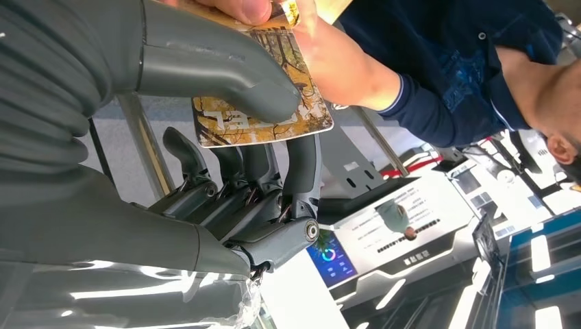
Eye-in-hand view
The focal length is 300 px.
pixel 347,176 camera range (cm) = 94.6
pixel 362,168 to pixel 347,176 dist (cm) = 6.6
pixel 362,168 range from camera (cm) = 97.6
